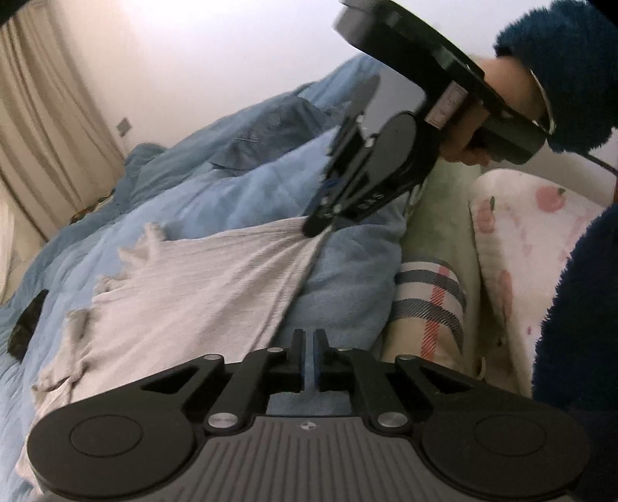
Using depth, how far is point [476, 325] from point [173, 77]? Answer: 149.7 centimeters
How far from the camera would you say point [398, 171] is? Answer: 16.5 centimeters
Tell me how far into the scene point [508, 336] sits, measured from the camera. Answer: 22.4 centimeters
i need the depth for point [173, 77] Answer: 104.1 centimeters
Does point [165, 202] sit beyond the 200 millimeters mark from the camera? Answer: Yes
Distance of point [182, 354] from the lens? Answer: 20.4 centimeters
